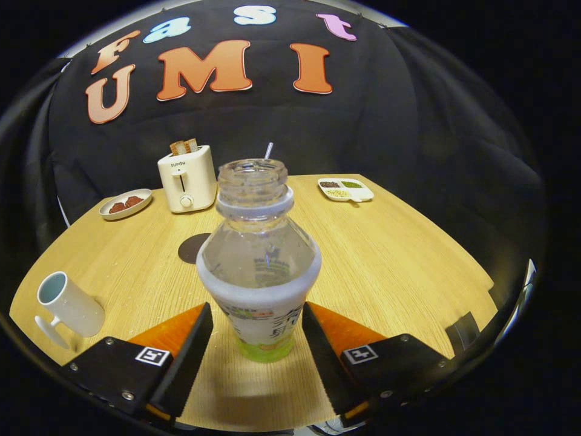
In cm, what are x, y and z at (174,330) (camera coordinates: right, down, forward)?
(-6.5, 7.7, 8.4)

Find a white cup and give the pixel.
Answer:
(68, 308)

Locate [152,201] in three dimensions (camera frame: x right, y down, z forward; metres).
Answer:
(-0.453, -0.068, 0.545)

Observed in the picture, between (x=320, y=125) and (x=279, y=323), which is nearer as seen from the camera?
(x=279, y=323)

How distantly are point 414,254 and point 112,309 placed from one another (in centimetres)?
53.4

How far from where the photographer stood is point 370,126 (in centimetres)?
66.5

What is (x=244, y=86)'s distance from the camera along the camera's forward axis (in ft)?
1.71

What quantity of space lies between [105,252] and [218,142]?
1.793 feet

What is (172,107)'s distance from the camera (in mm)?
515

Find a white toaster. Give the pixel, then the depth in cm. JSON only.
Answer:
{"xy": [186, 179], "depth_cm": 41.0}

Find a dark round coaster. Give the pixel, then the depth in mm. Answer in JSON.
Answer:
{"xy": [192, 247], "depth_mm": 339}

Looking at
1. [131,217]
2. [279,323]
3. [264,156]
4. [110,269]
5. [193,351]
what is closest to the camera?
[193,351]

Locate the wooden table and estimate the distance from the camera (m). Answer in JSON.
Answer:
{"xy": [397, 267], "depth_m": 0.292}

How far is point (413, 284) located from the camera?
0.25 metres

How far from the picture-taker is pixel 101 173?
0.59 meters

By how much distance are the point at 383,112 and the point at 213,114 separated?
65.7cm

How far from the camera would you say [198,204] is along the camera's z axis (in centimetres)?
45.6

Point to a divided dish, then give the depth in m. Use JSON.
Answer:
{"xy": [346, 189], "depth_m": 0.552}

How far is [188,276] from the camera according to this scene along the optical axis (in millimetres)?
274

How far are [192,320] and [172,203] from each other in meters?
0.42

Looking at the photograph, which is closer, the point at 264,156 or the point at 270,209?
the point at 270,209

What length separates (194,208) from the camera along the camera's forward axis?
45.6 centimetres
